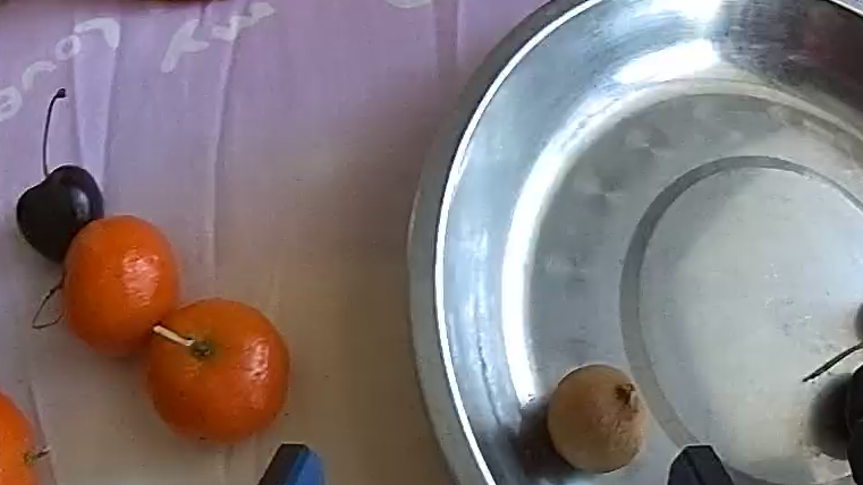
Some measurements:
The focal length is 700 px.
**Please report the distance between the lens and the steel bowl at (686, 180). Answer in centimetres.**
21.7 cm

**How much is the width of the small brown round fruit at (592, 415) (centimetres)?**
2.4 cm

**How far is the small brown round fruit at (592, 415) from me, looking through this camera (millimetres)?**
165 mm

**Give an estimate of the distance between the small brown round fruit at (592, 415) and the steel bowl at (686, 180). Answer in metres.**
0.092 m

